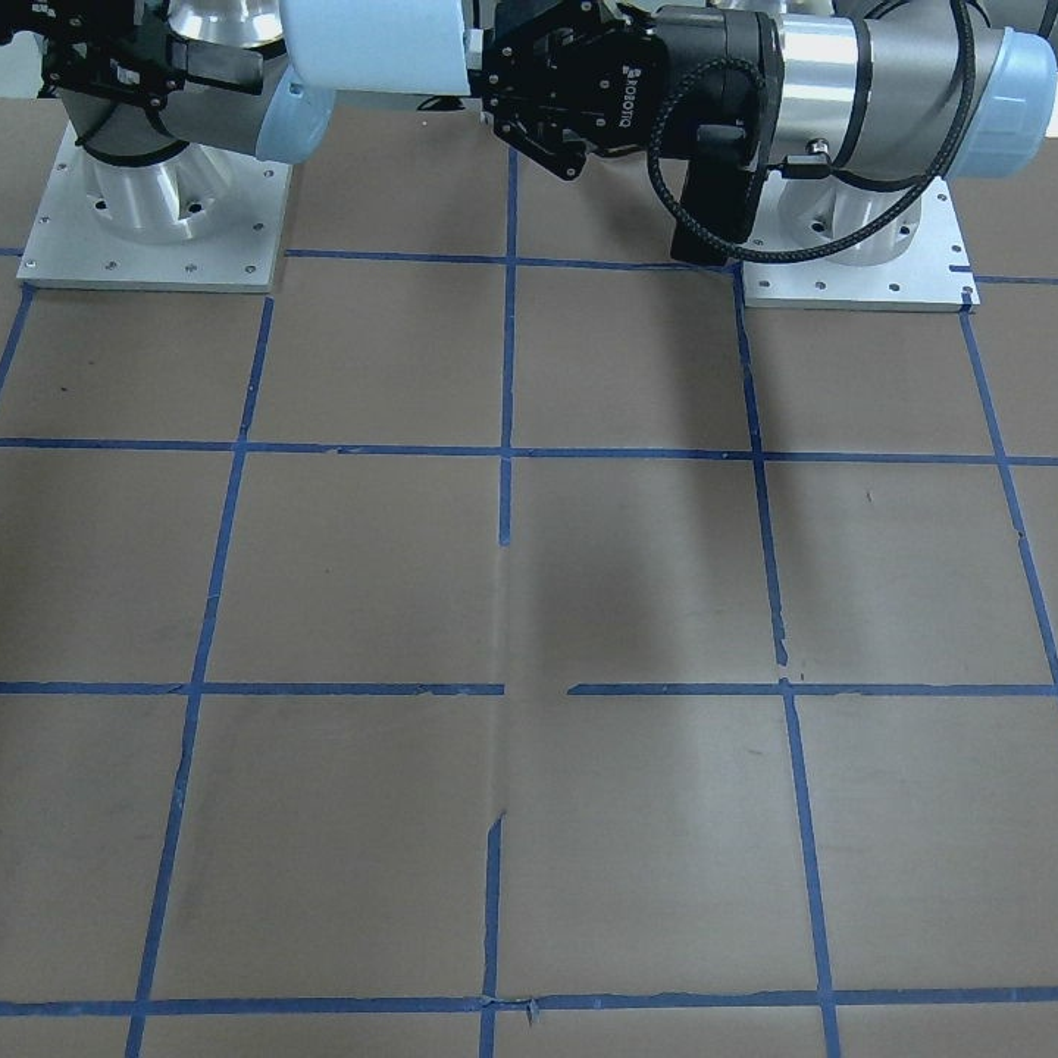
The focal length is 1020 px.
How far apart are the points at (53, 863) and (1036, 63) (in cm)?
83.7
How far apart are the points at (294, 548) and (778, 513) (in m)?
0.441
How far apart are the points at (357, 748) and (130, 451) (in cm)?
36.8
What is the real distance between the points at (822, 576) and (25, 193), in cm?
93.3
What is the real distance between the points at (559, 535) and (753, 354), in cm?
29.3
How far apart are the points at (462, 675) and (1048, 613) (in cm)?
52.1
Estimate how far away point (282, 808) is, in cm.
79.7
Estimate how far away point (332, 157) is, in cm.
115.5
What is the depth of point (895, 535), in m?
0.943
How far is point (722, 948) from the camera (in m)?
0.759
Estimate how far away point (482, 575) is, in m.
0.903
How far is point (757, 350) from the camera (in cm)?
104.5
